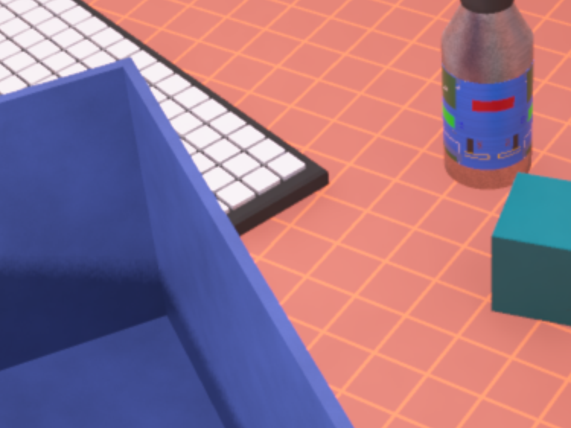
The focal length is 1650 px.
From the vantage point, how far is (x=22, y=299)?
85.6 cm

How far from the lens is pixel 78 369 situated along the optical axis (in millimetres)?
875

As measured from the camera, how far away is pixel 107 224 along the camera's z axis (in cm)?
84.8

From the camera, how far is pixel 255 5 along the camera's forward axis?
3.729 feet

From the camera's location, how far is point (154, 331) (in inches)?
35.15

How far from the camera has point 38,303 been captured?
86.2 cm

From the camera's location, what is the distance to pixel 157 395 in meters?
0.856
